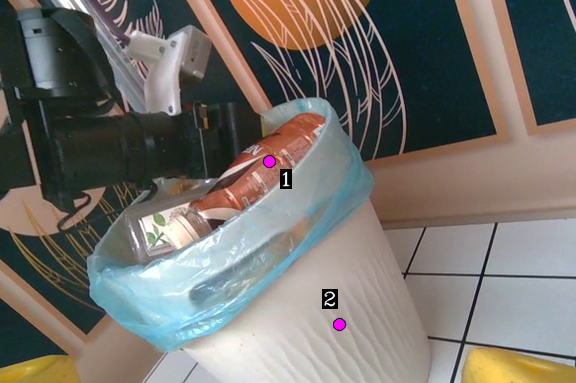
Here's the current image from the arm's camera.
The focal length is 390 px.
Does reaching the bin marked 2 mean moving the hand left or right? right
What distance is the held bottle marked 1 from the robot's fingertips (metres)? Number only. 0.233
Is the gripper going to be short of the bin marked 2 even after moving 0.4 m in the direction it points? No.
